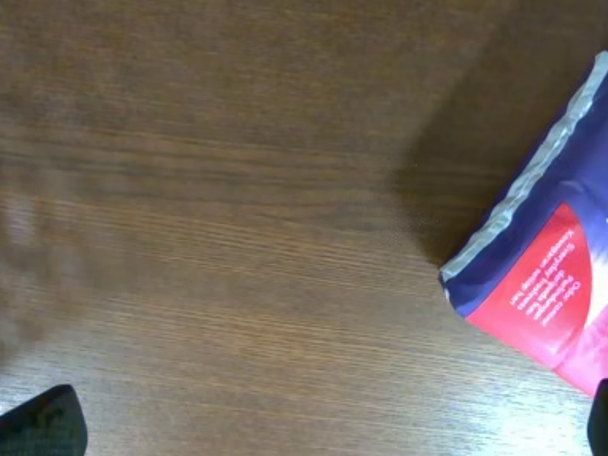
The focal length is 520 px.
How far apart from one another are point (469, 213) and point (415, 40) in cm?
8.8

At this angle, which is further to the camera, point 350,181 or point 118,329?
point 118,329

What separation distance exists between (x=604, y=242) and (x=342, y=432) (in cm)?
17.2

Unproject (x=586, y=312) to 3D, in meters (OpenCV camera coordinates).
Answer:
(0.118, 0.035, 0.206)

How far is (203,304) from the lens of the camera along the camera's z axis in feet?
0.898

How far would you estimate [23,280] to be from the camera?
0.275m

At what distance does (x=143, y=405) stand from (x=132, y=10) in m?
0.203

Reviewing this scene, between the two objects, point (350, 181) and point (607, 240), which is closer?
point (607, 240)

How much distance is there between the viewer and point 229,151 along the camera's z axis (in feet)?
0.836

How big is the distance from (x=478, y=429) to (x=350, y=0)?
0.776 ft

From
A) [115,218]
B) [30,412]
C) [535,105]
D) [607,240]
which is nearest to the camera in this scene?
[30,412]

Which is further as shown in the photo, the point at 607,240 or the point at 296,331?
the point at 296,331

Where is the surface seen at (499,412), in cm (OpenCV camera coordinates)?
(10.9, 10.3, 28.0)

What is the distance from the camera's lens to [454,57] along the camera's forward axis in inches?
9.42

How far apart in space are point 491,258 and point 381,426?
127mm

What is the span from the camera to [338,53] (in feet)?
0.793

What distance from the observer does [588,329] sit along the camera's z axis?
0.685ft

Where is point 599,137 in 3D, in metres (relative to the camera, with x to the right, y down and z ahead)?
(0.118, -0.036, 0.198)

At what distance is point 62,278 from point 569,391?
279 millimetres

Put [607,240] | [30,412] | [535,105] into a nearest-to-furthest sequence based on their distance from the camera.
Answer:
[30,412] → [607,240] → [535,105]

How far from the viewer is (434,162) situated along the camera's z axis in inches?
9.88

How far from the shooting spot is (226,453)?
0.294m

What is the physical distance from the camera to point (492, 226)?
21.9 centimetres
